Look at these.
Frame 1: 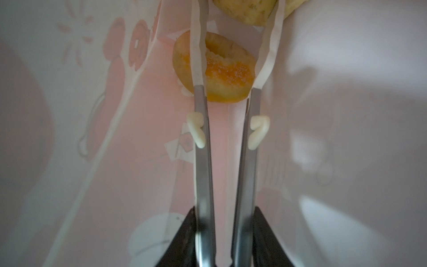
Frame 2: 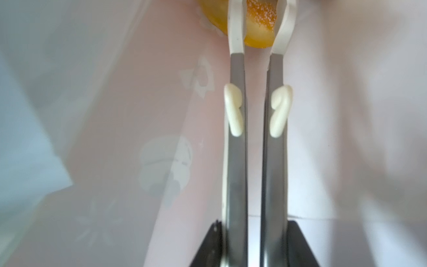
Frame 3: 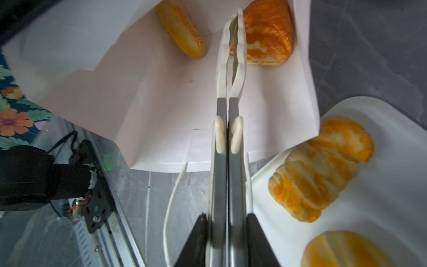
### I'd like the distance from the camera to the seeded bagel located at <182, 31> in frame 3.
Roughly 9.3 in from the viewpoint.

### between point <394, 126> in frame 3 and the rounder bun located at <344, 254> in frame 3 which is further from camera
point <394, 126> in frame 3

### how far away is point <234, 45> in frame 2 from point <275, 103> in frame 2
The distance is about 1.5 in.

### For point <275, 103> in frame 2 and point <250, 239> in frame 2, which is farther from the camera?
It's point <250, 239> in frame 2.

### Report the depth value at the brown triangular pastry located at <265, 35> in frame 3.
Depth: 6.6 in.

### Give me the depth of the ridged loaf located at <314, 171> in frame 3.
Depth: 6.0 in.

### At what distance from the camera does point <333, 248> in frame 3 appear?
Close to 5.8 in.

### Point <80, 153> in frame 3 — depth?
I'd estimate 16.0 in.

